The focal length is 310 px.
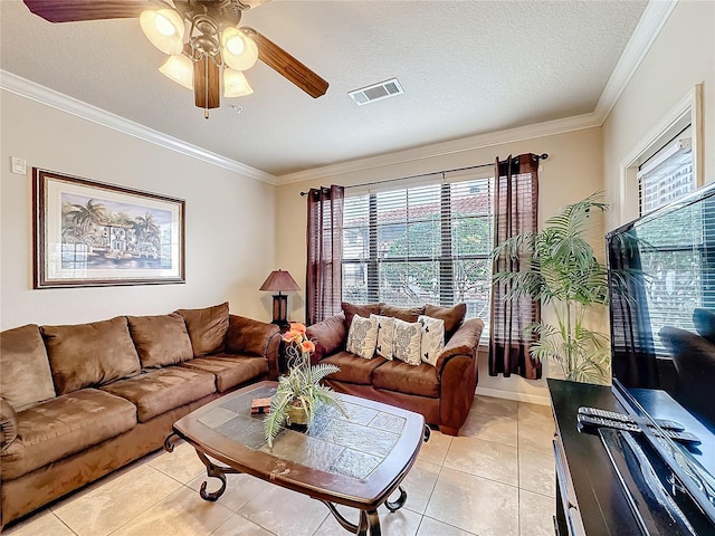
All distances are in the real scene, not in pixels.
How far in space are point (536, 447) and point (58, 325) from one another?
3.75 m

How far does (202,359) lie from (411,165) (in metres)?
3.06

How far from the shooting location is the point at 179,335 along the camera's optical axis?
9.62 ft

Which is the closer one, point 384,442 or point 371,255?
point 384,442

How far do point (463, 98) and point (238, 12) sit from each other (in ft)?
5.94

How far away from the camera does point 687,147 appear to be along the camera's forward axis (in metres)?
1.55

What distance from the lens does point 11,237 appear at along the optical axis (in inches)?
88.0

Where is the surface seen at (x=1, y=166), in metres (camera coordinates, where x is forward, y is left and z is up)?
(2.20, 2.53, 0.72)

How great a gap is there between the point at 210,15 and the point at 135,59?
113cm

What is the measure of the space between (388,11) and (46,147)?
8.94 ft

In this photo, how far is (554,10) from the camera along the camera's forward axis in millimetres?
1673

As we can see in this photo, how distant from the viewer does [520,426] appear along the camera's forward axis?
2.58 meters

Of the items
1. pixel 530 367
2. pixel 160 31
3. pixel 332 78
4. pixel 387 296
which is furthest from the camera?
pixel 387 296

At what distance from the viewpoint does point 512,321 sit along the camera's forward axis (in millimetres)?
2986

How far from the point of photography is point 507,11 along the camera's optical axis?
1.68 meters

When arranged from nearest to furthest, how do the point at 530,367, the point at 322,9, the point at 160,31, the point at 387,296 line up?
the point at 160,31
the point at 322,9
the point at 530,367
the point at 387,296

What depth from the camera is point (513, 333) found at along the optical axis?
298cm

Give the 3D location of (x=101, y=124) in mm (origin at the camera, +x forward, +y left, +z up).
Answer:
(2721, 2252, 1261)

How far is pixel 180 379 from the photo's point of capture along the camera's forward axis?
2416mm

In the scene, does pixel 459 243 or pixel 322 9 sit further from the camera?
pixel 459 243

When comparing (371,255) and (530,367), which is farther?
(371,255)

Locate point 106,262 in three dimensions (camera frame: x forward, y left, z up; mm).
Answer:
(2752, 2228, 45)

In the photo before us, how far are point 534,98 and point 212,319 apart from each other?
364 centimetres
